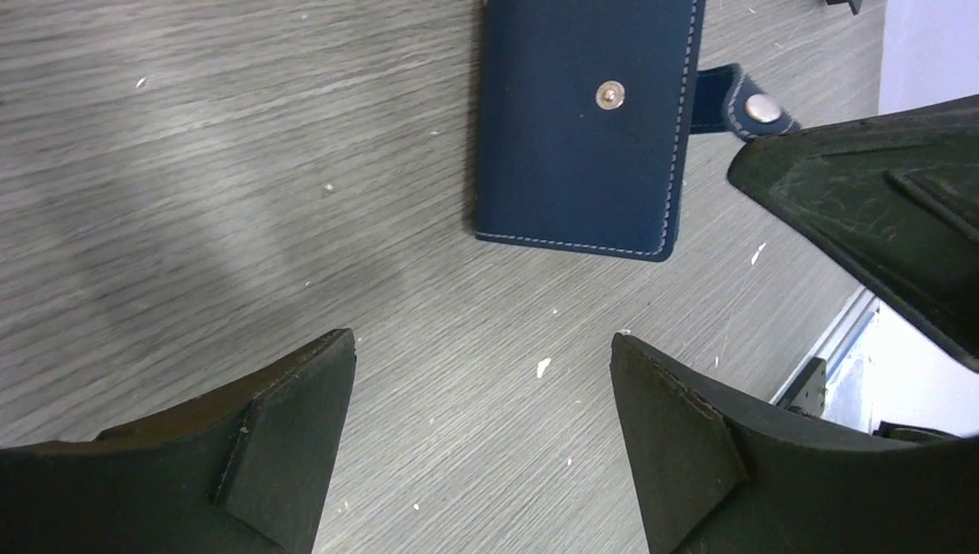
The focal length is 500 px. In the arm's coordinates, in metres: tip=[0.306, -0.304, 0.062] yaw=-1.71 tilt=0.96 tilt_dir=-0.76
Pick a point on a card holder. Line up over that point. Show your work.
Card holder: pixel (599, 97)
Spot straight below the gripper: (401, 314)
Gap right in the picture ≈ 0.045 m
Gap up in the picture ≈ 0.075 m
Picture right, in the arm's axes = (cos(yaw), sin(yaw)) = (cos(-1.71), sin(-1.71)) = (-0.139, -0.990)
Picture up, in the arm's axes = (-sin(yaw), cos(yaw)) = (0.990, -0.139)
Move = gap right × picture right + gap up × picture up = 0.045 × (-0.139, -0.990) + 0.075 × (0.990, -0.139) = (0.068, -0.055) m
Target = tip + move = (0.306, -0.304) + (0.068, -0.055) = (0.374, -0.359) m
Length of the move = √(0.068² + (-0.055)²) = 0.087 m
Lined up before the move (within 0.02 m)? 0.087 ≥ 0.02, so no
